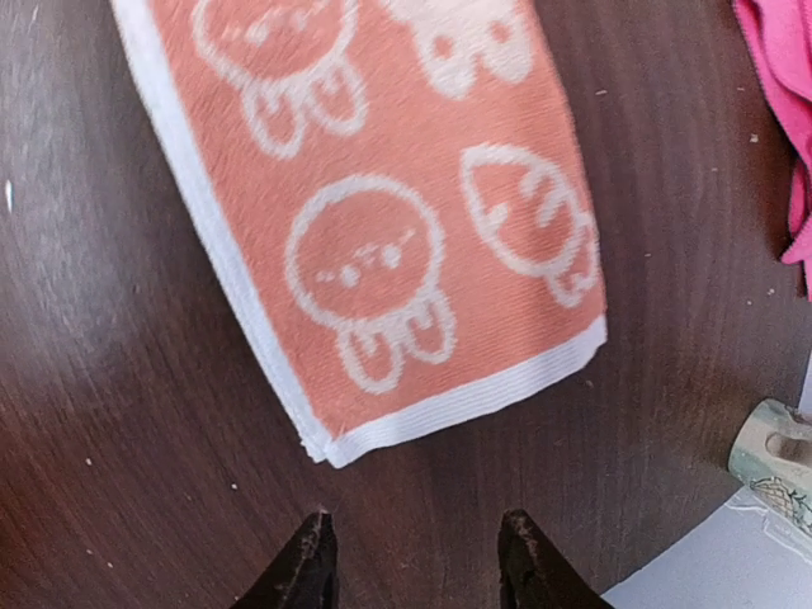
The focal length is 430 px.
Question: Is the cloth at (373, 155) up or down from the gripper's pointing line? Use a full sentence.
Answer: In the gripper's own frame, pointing straight at the cloth at (373, 155) requires the gripper to move up.

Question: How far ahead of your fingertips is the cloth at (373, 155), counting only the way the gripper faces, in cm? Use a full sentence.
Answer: The axial distance from the jaws to the cloth at (373, 155) is 7.1 cm.

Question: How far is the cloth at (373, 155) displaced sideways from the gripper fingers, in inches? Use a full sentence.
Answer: Compared with the fingertips, the cloth at (373, 155) sits off to the side by 0.5 in left.

